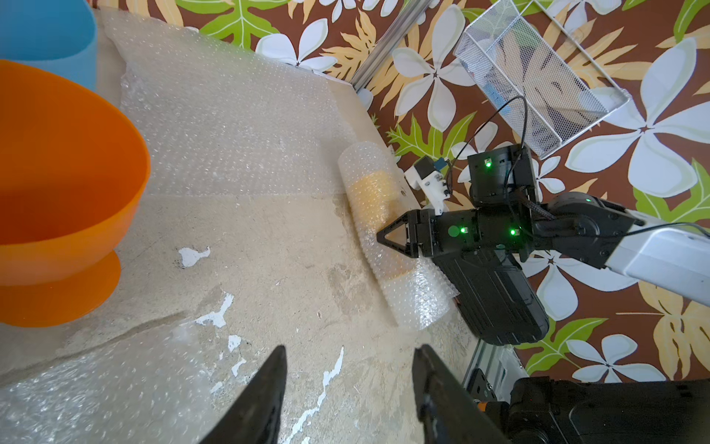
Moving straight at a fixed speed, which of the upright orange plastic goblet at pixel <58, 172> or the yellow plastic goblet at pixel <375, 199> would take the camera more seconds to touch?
The yellow plastic goblet
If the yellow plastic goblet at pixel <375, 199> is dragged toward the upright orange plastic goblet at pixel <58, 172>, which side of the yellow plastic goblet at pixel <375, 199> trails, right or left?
Right
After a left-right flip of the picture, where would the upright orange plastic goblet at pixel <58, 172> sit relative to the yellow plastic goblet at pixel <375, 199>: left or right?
Right
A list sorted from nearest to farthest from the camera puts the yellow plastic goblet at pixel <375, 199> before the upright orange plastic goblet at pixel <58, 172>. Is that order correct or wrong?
Wrong
